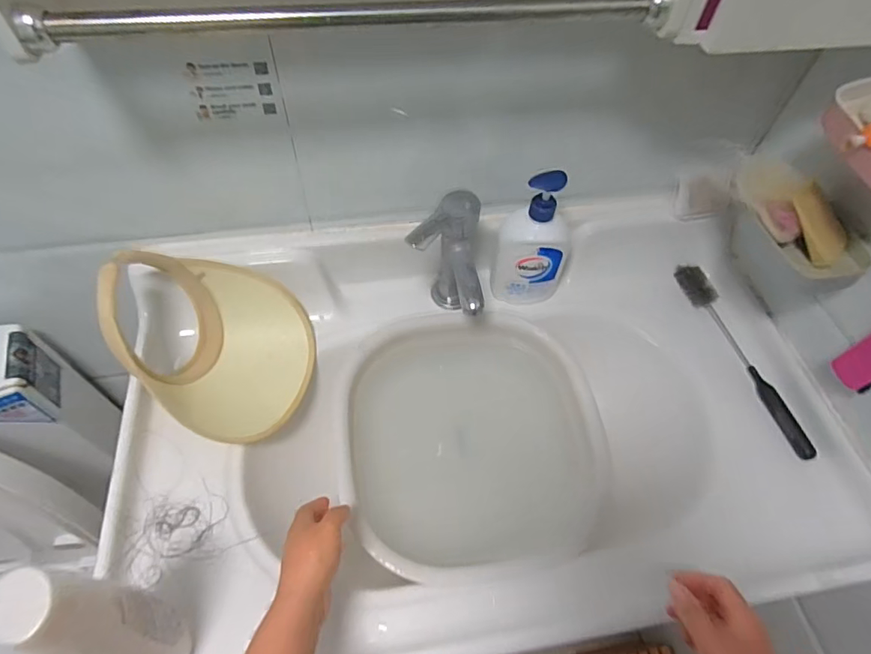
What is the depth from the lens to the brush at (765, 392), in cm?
66.2
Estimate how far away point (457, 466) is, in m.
0.574
